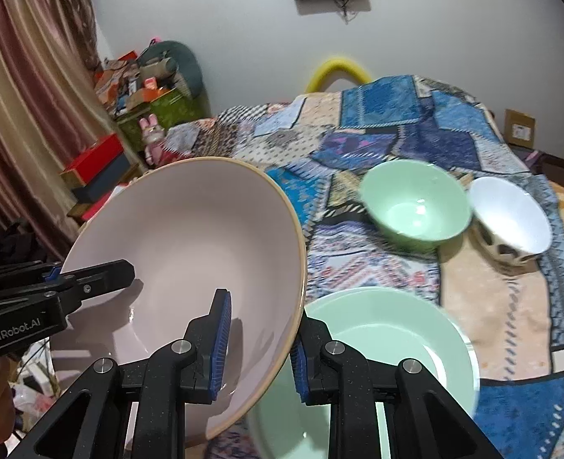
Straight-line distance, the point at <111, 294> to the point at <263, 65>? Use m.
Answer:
1.654m
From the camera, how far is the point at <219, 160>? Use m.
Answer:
0.138m
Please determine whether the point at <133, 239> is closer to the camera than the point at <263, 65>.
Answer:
Yes
